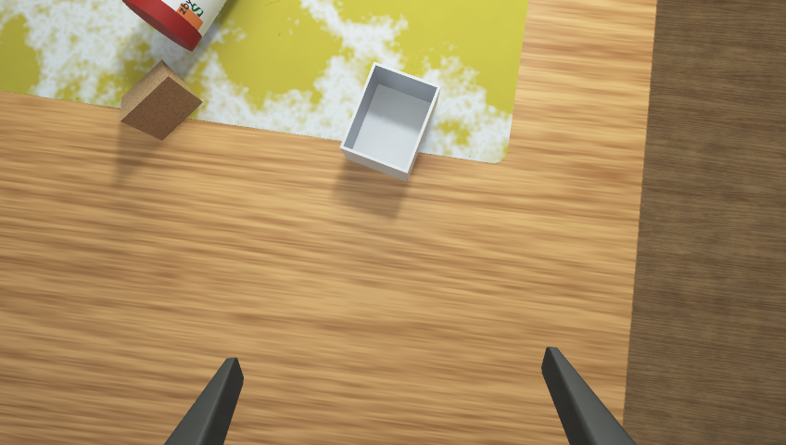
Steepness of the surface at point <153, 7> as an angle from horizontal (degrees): 21°
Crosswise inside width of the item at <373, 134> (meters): 0.055 m
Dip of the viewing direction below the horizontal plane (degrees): 86°
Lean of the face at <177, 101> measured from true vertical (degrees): 0°
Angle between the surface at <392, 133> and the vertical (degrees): 90°
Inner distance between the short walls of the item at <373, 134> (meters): 0.073 m
